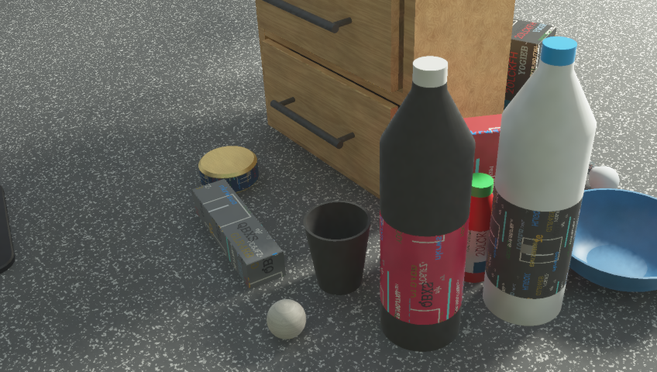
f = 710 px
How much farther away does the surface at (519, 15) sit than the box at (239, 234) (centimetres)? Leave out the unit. 66.2
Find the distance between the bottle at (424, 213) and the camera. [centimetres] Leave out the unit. 65.0
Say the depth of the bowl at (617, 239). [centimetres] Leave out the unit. 88.3
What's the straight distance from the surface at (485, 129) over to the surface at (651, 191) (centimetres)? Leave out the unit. 33.0
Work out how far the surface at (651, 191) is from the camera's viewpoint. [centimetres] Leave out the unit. 97.5
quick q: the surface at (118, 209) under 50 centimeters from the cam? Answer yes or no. No.
